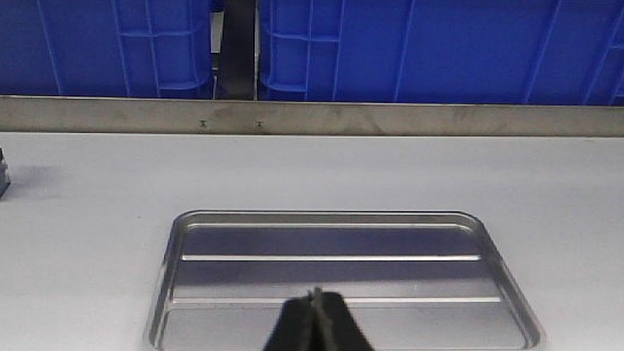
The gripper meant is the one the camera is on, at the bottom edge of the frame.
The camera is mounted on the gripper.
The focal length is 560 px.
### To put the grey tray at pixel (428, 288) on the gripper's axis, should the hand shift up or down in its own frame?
down

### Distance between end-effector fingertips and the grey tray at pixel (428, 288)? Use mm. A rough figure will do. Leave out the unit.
280

